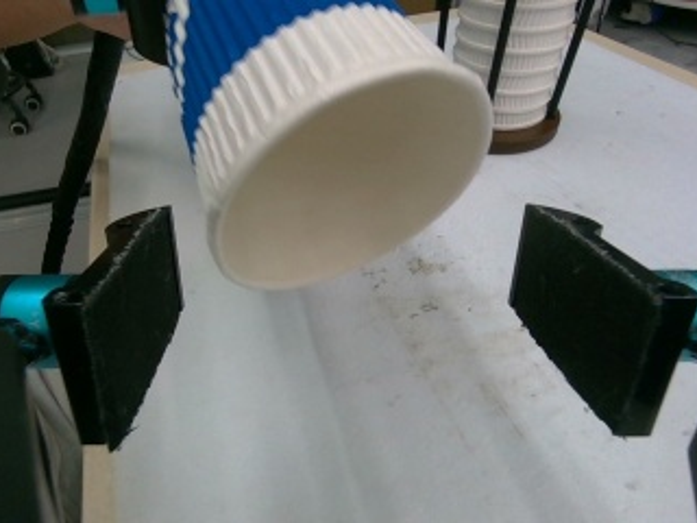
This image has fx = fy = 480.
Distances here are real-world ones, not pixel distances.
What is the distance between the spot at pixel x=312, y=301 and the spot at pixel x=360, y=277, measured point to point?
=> 32 mm.
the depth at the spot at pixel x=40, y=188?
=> 1359 mm.
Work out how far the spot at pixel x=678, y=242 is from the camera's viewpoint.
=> 292 mm.
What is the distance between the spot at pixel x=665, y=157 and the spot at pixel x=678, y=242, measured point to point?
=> 101 mm.
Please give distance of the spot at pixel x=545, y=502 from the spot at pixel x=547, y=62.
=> 285 mm.
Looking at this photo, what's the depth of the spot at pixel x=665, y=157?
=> 361 mm.
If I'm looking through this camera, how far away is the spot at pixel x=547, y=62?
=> 341 mm.
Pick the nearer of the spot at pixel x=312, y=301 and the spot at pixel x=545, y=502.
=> The spot at pixel x=545, y=502.
